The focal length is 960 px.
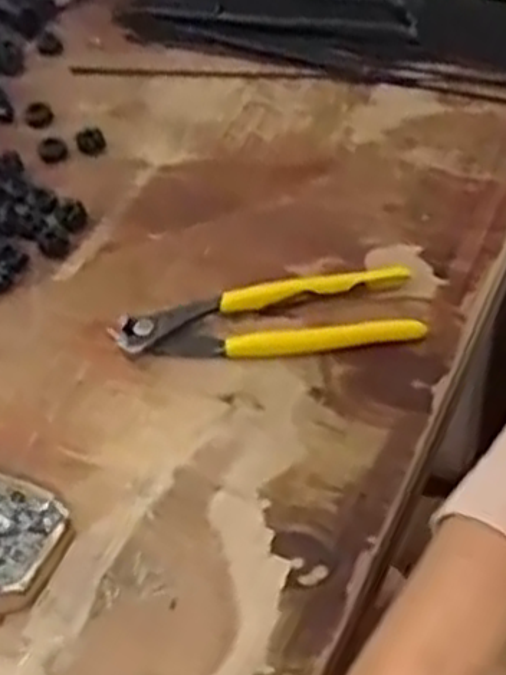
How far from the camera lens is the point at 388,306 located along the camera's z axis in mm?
540

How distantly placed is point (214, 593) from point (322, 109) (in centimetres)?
35.1

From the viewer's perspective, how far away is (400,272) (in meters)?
0.551

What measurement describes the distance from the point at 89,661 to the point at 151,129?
0.378 m

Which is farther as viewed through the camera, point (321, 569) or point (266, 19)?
point (266, 19)

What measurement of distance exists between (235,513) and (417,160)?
0.270 m

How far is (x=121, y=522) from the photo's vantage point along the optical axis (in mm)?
467

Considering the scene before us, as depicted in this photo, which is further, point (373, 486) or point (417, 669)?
point (373, 486)

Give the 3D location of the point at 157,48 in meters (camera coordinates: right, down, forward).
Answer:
(-0.070, -0.210, 0.726)

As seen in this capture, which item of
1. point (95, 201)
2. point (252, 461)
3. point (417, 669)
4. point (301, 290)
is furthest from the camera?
point (95, 201)

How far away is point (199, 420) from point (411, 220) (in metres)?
0.186

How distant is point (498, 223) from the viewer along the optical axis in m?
0.570

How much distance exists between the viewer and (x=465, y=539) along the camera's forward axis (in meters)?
0.358

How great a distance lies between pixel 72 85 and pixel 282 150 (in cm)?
17.3

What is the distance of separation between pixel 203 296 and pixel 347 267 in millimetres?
85

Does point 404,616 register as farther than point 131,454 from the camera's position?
No

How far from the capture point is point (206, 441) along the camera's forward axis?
0.497 m

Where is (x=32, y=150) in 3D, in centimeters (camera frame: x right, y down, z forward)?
(-14.7, -12.4, 65.7)

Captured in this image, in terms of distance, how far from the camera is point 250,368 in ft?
1.704

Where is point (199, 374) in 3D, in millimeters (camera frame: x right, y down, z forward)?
(-29, 20, 525)

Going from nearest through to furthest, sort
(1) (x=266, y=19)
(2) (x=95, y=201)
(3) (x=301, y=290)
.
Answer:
(3) (x=301, y=290)
(2) (x=95, y=201)
(1) (x=266, y=19)

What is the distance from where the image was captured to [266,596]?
1.422 ft

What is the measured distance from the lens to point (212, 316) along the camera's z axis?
1.791 ft
